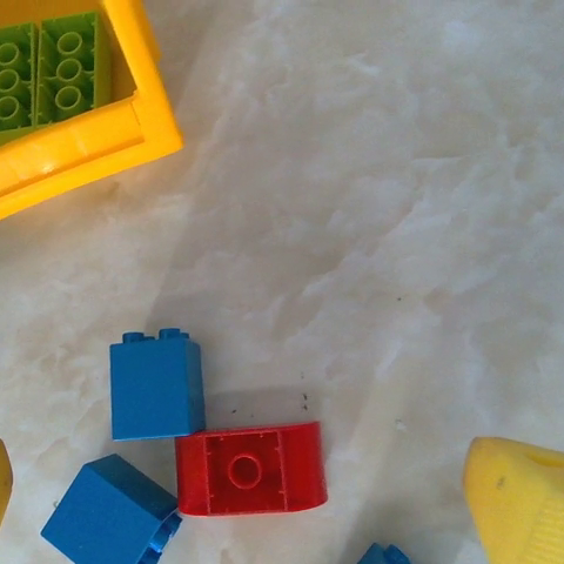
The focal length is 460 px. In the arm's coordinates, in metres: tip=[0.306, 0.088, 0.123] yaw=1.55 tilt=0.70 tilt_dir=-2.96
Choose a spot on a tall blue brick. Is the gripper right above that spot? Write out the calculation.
Tall blue brick: pixel (155, 385)
Where the gripper would land: (275, 429)
Offset right in the image ≈ -0.046 m
Offset up in the image ≈ 0.017 m
Image right, in the arm's axes = (cos(yaw), sin(yaw)) = (cos(1.55), sin(1.55)) = (0.021, 1.000)
Image up, in the arm's axes = (-sin(yaw), cos(yaw)) = (-1.000, 0.021)
Move = offset right × image right + offset up × image up = -0.046 × (0.021, 1.000) + 0.017 × (-1.000, 0.021) = (-0.018, -0.046) m
New position = tip + move = (0.306, 0.088) + (-0.018, -0.046) = (0.288, 0.042) m
Distance to move = √((-0.018)² + (-0.046)²) = 0.049 m
Lined up (within 0.02 m)? 0.049 ≥ 0.02, so no
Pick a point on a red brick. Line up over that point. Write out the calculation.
Red brick: pixel (249, 471)
Where the gripper would land: (275, 429)
Offset right in the image ≈ -0.011 m
Offset up in the image ≈ -0.016 m
Image right, in the arm's axes = (cos(yaw), sin(yaw)) = (cos(1.55), sin(1.55)) = (0.021, 1.000)
Image up, in the arm's axes = (-sin(yaw), cos(yaw)) = (-1.000, 0.021)
Move = offset right × image right + offset up × image up = -0.011 × (0.021, 1.000) + (-0.016) × (-1.000, 0.021) = (0.016, -0.011) m
New position = tip + move = (0.306, 0.088) + (0.016, -0.011) = (0.322, 0.077) m
Distance to move = √(0.016² + (-0.011)²) = 0.019 m
Lined up before the move (within 0.02 m)? 0.019 < 0.02, so yes
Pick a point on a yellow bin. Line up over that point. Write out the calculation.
Yellow bin: pixel (48, 154)
Where the gripper would land: (275, 429)
Offset right in the image ≈ -0.095 m
Offset up in the image ≈ 0.118 m
Image right, in the arm's axes = (cos(yaw), sin(yaw)) = (cos(1.55), sin(1.55)) = (0.021, 1.000)
Image up, in the arm's axes = (-sin(yaw), cos(yaw)) = (-1.000, 0.021)
Move = offset right × image right + offset up × image up = -0.095 × (0.021, 1.000) + 0.118 × (-1.000, 0.021) = (-0.120, -0.093) m
New position = tip + move = (0.306, 0.088) + (-0.120, -0.093) = (0.186, -0.005) m
Distance to move = √((-0.120)² + (-0.093)²) = 0.152 m
Lined up before the move (within 0.02 m)? 0.152 ≥ 0.02, so no
